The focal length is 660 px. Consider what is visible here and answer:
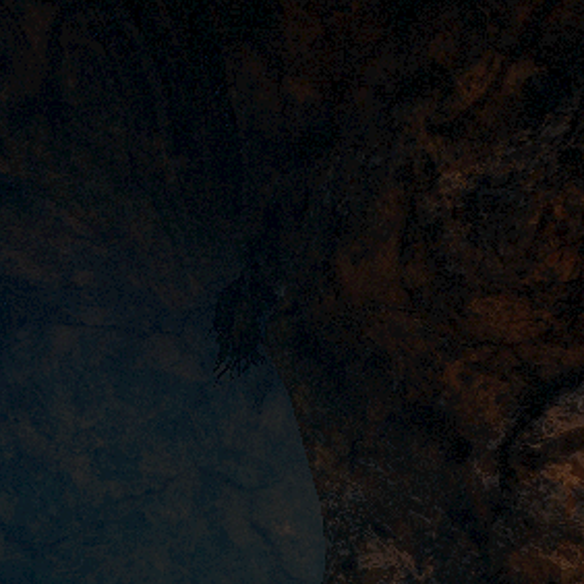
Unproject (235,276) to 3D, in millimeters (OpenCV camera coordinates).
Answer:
(-790, -175, 8726)

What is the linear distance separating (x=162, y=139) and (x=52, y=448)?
5851 millimetres

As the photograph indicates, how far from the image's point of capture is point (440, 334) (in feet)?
13.1

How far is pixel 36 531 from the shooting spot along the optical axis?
9.25 m

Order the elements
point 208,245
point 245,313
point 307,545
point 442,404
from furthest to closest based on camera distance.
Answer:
point 307,545 → point 208,245 → point 245,313 → point 442,404

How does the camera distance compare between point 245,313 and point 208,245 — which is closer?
point 245,313

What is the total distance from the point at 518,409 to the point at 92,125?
430 centimetres

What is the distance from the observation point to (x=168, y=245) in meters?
7.96

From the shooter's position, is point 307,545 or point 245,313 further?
point 307,545

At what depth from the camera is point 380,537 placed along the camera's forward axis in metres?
5.15

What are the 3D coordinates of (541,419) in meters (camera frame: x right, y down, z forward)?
(1.22, 0.67, 3.59)

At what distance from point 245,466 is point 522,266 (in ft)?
27.3

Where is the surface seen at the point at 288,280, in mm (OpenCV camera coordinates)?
(-68, -76, 5990)

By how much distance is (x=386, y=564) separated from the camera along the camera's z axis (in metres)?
4.96

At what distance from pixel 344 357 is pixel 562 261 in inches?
83.3

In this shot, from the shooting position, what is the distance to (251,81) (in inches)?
199

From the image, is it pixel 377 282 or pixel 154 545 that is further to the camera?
pixel 154 545

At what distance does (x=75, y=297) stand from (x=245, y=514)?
4.57m

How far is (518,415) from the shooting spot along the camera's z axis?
372 centimetres

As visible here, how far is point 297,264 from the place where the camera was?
5913 mm

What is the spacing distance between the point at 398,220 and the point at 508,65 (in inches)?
37.4

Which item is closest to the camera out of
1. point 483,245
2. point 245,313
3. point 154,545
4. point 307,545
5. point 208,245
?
point 483,245

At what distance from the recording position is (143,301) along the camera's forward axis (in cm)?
947
